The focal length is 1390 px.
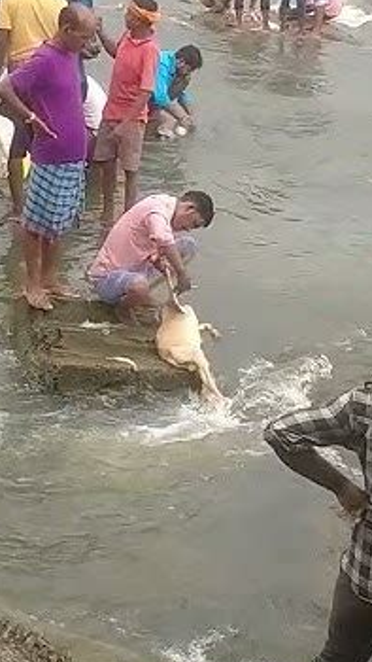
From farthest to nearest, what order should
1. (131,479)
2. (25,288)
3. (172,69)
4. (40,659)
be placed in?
1. (172,69)
2. (25,288)
3. (131,479)
4. (40,659)

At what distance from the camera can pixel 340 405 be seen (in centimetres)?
343

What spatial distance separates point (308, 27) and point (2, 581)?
38.3 feet

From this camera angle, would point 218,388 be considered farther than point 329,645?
Yes

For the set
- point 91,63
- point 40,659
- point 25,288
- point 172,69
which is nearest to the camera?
point 40,659

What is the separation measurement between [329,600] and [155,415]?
153 centimetres

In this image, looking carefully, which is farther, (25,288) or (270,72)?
(270,72)

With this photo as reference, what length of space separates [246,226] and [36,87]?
3.22 m

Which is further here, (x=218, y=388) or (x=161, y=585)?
(x=218, y=388)

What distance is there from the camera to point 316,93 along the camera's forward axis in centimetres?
1355

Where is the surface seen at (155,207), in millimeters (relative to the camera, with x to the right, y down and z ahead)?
(-150, -615, 6885)

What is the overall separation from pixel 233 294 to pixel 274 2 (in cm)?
991

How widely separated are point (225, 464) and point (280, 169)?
17.3ft

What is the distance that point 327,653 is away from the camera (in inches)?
148

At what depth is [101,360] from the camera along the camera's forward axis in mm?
6752

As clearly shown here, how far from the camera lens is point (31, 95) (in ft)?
22.2

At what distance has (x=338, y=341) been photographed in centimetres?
777

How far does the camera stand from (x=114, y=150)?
8.41m

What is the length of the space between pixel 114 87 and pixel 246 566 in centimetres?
352

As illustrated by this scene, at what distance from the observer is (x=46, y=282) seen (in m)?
7.37

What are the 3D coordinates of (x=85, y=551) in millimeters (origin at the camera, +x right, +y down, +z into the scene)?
(-397, 869, 5540)

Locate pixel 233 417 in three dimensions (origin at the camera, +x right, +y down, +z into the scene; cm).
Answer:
(23, 41, 674)

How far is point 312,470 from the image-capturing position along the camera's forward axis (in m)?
3.55
